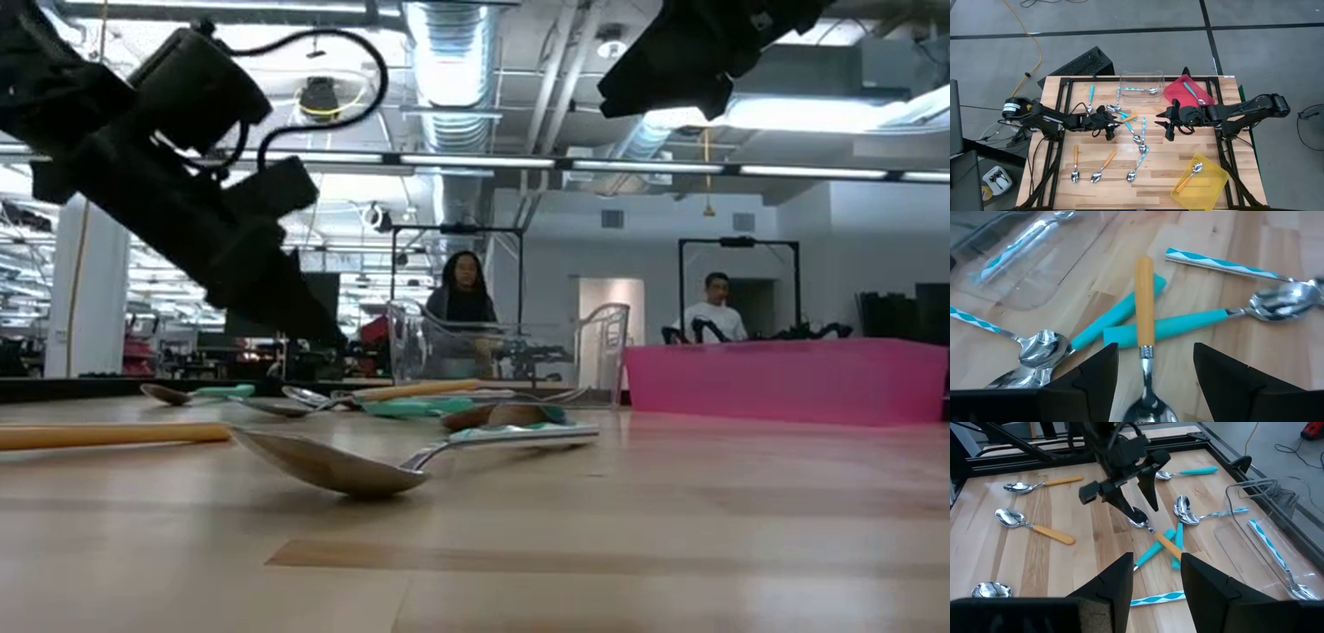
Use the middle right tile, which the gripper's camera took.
Query: In your own frame, how far and which ways do you need to move to touch the orange-handled spoon at (1145, 307) (cm)? Round it. Don't use digits.
Result: left one centimetre, then up one centimetre, then forward six centimetres
